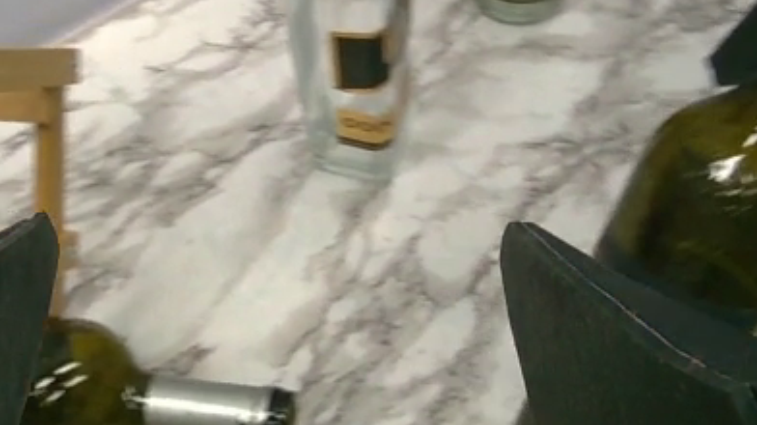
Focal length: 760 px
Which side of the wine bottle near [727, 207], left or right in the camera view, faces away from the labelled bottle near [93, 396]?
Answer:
right
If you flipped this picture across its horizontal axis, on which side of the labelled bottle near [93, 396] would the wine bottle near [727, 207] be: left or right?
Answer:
right
